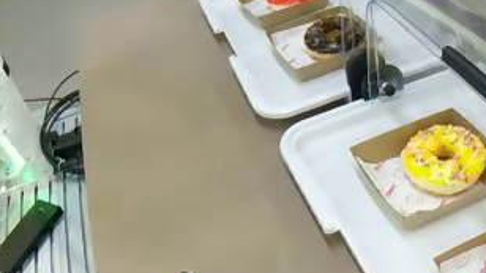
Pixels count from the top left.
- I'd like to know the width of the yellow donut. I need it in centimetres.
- 9.1 centimeters
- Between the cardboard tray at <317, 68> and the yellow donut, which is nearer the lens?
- The yellow donut
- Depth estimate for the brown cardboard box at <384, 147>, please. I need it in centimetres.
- 68.5 centimeters
